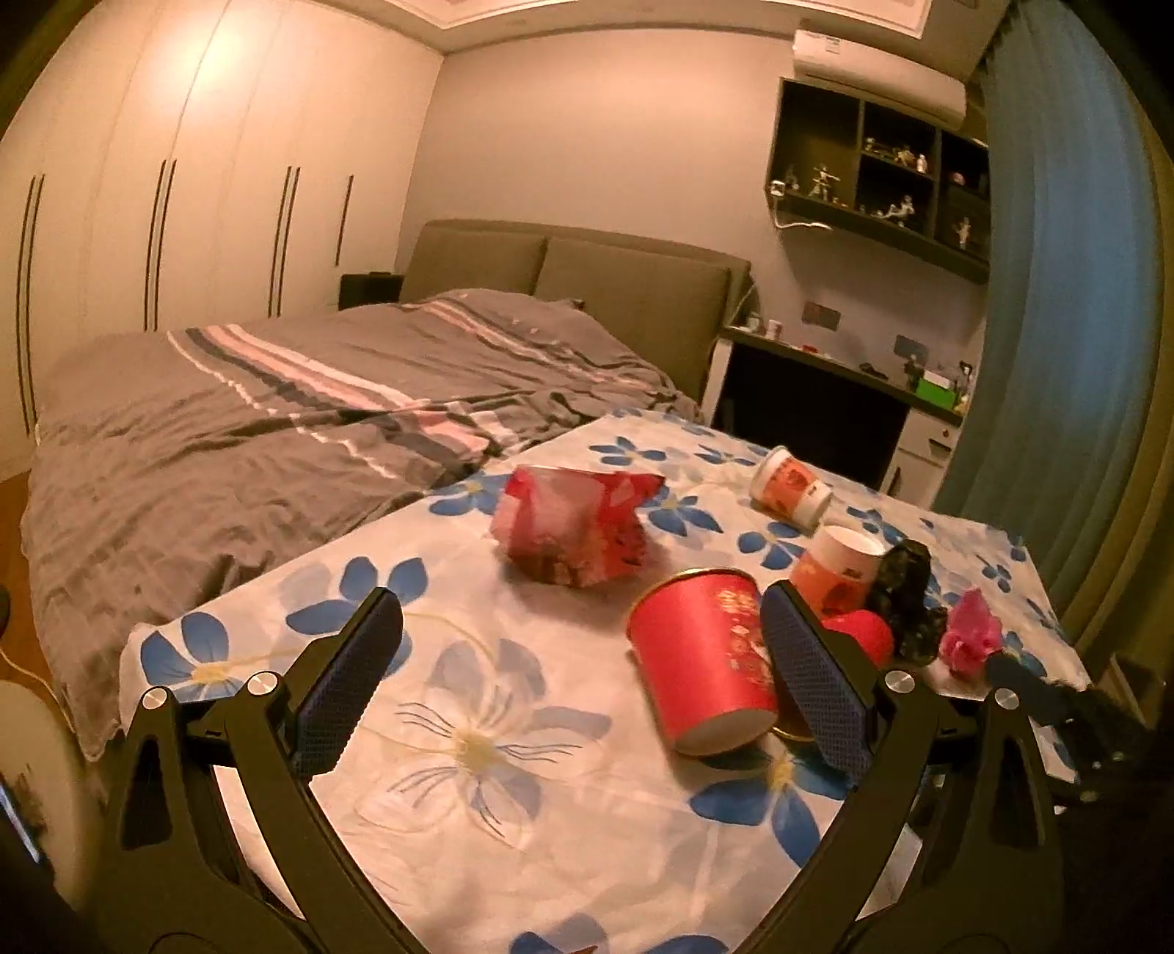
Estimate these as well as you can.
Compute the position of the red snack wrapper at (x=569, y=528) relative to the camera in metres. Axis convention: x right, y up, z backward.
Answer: (-0.009, -0.039, -0.293)
